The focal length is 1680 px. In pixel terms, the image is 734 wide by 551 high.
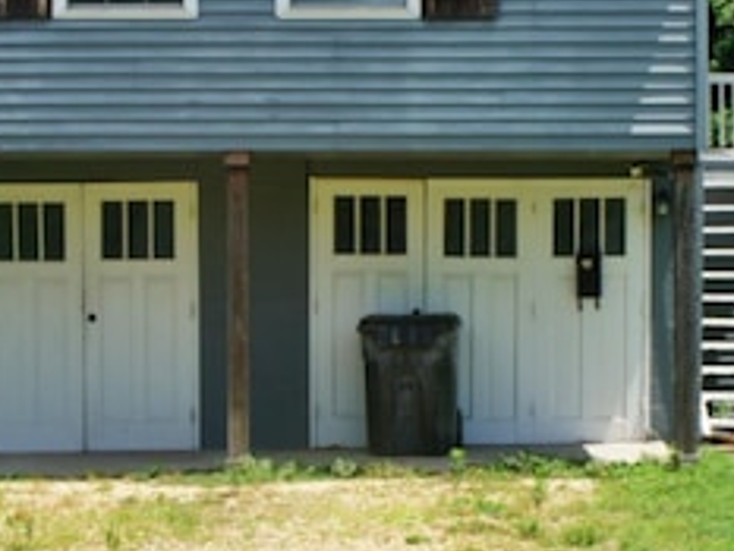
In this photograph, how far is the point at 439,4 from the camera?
1191 cm

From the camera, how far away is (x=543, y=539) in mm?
9151

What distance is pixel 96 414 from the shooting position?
43.6ft

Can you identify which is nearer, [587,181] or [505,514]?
[505,514]

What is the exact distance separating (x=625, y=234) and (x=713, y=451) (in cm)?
211

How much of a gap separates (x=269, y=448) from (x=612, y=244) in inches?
126

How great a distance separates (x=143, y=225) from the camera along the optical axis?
528 inches

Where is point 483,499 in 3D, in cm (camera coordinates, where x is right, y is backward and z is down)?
(73, -1047, 140)

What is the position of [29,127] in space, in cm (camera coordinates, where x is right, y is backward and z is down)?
(-237, -1190, -104)

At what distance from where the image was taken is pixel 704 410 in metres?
13.2

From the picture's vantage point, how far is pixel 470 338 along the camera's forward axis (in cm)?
1331

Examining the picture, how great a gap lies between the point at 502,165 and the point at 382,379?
212 centimetres

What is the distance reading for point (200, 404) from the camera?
523 inches

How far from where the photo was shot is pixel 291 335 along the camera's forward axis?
13.3 m

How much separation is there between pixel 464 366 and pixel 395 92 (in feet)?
8.29

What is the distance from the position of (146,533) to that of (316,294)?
4.11 meters

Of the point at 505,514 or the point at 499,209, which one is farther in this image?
the point at 499,209

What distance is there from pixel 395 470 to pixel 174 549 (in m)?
2.94

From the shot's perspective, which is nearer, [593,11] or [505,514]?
[505,514]

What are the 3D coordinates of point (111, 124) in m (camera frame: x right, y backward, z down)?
(-1.79, -11.89, -1.06)

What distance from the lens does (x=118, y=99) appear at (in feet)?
39.0
